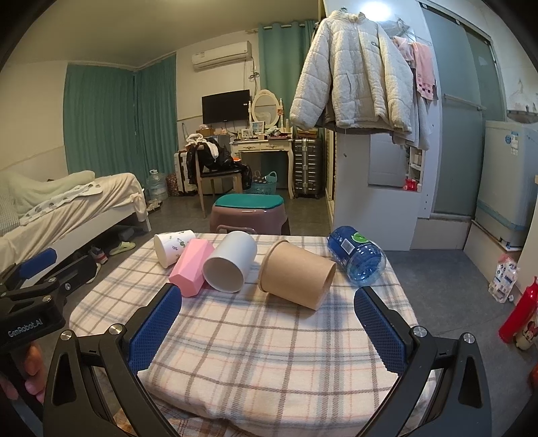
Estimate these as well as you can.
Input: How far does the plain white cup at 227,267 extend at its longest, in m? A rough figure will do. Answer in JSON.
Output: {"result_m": 0.11}
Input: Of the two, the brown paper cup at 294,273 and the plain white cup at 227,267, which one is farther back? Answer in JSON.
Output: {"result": "plain white cup"}
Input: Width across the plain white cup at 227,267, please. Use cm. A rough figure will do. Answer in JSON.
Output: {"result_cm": 6}
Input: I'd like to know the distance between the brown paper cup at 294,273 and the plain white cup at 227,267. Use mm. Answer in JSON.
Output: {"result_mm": 105}
